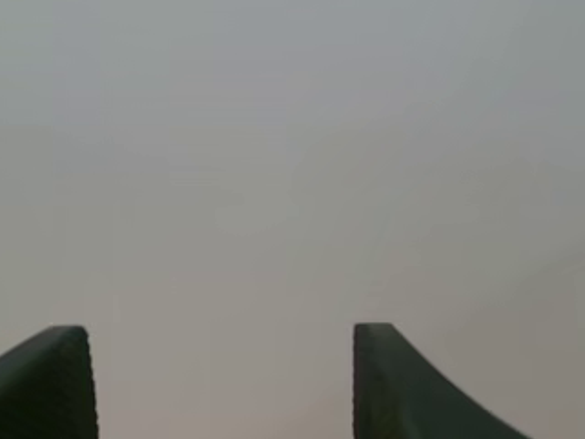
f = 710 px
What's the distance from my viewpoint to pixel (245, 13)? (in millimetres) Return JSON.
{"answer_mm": 367}

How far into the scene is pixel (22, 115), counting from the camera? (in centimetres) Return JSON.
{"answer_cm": 40.1}

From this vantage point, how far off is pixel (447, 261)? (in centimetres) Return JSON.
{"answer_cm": 41.8}

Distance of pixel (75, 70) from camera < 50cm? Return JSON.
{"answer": true}

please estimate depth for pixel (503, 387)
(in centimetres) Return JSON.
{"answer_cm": 45.1}

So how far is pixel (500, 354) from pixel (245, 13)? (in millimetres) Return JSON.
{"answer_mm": 256}

